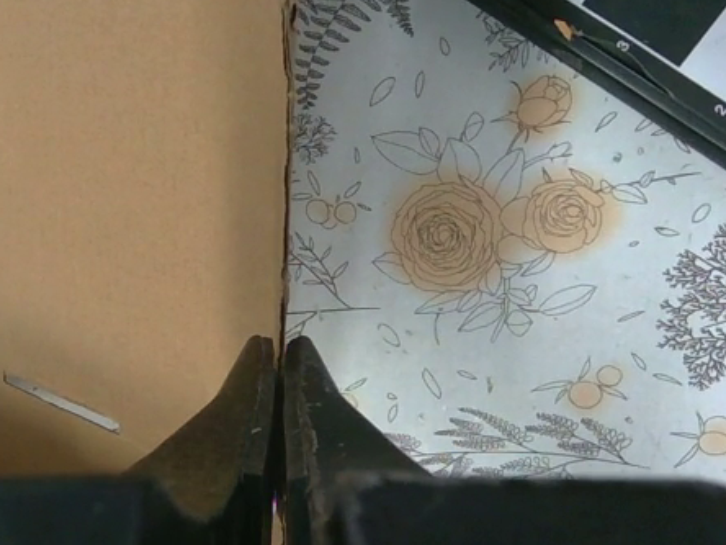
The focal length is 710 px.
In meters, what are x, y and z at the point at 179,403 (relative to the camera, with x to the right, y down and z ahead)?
(-0.069, 0.049, 0.258)

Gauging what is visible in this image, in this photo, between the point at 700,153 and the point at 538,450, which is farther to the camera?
the point at 538,450

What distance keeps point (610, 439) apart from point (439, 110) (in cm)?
13.7

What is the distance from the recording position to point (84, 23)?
0.228m

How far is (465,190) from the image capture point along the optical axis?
261 millimetres

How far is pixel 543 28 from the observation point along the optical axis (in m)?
0.227

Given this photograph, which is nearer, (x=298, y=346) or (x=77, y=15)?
(x=298, y=346)

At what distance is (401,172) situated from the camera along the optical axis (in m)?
0.262

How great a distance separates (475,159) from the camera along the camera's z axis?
258 millimetres

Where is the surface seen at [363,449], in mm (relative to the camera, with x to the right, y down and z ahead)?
(0, 22, 87)

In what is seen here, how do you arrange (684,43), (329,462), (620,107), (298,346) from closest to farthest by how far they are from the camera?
(329,462) → (298,346) → (684,43) → (620,107)

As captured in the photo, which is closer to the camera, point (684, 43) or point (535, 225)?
point (684, 43)

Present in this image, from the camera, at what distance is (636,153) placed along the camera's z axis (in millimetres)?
252

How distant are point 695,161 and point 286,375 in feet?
0.627

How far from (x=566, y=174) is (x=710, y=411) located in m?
0.100

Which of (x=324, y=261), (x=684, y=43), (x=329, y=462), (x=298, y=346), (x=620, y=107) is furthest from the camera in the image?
(x=324, y=261)

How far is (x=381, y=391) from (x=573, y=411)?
0.071m

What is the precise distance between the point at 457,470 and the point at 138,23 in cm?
20.2

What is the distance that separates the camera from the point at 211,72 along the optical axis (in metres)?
0.224

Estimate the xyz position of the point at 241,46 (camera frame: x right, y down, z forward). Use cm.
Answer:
(-3.9, -7.1, 22.0)

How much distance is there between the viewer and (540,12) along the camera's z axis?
0.227m

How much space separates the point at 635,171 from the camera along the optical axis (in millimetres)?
253

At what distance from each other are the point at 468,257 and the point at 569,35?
83mm
